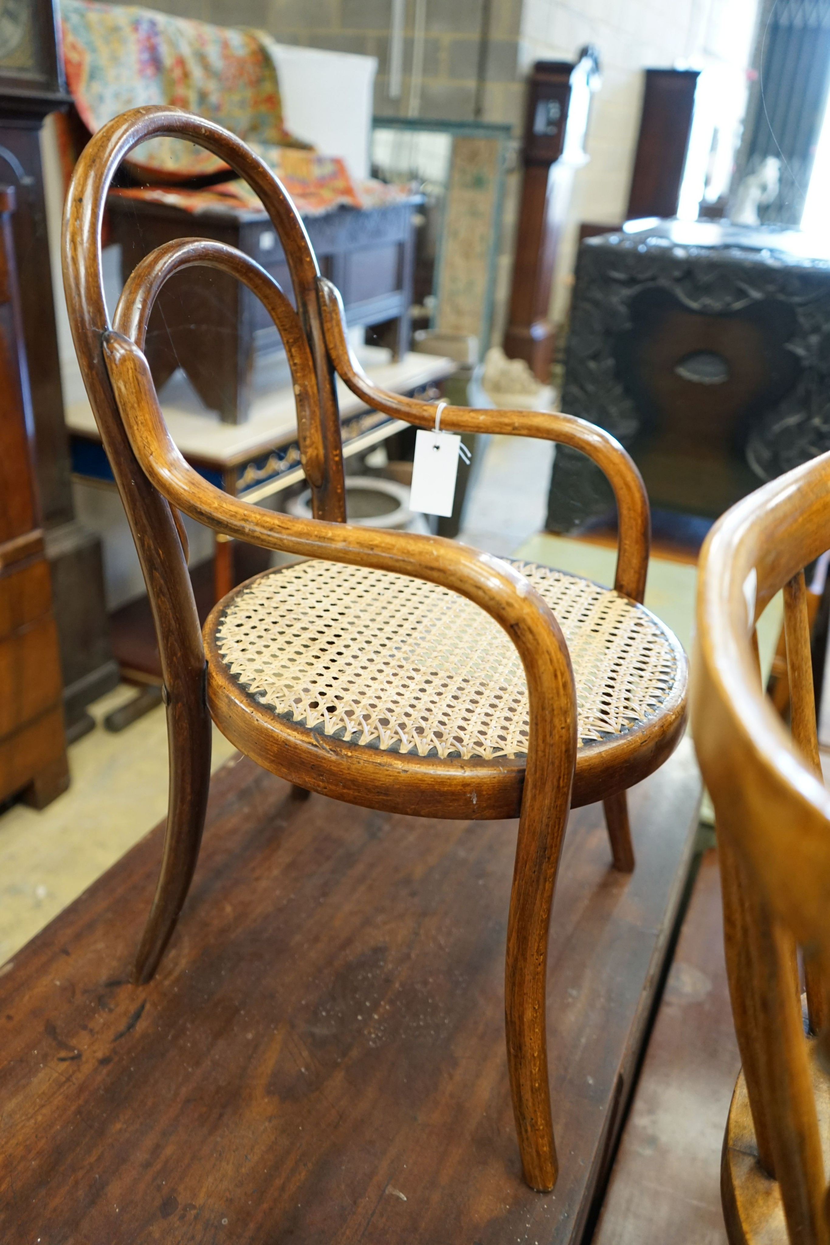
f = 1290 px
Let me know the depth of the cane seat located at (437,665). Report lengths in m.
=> 0.816 metres.
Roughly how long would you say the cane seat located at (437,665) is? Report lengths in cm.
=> Estimated 30.0 centimetres.
